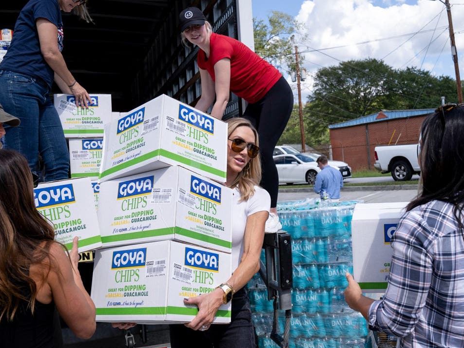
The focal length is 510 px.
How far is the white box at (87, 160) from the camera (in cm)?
365.2
